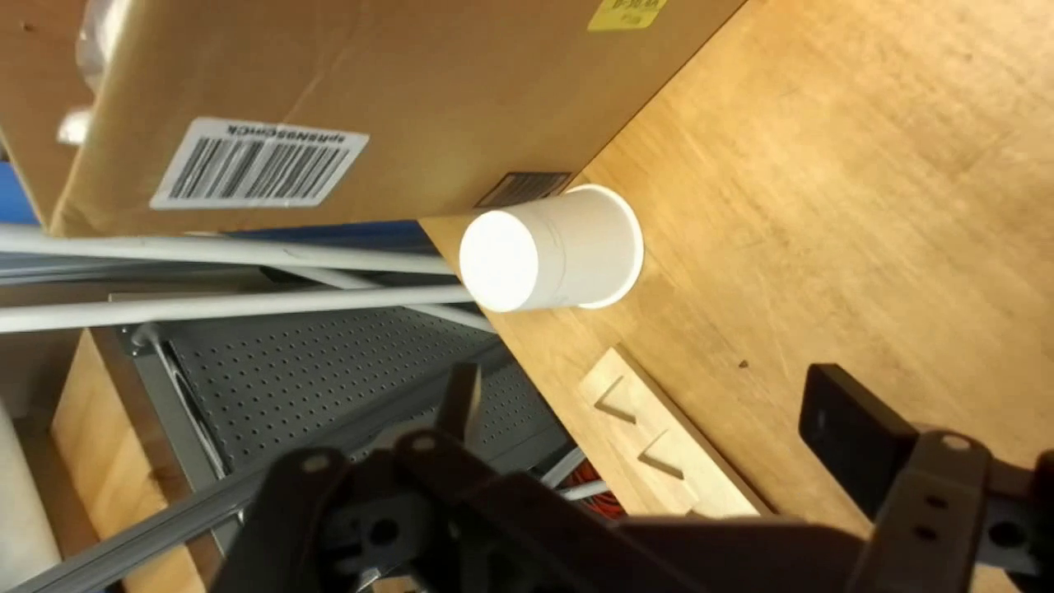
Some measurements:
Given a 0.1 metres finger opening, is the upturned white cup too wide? no
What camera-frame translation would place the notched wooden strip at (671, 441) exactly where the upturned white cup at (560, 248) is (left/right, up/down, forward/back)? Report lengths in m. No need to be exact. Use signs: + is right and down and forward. (-0.08, -0.13, -0.06)
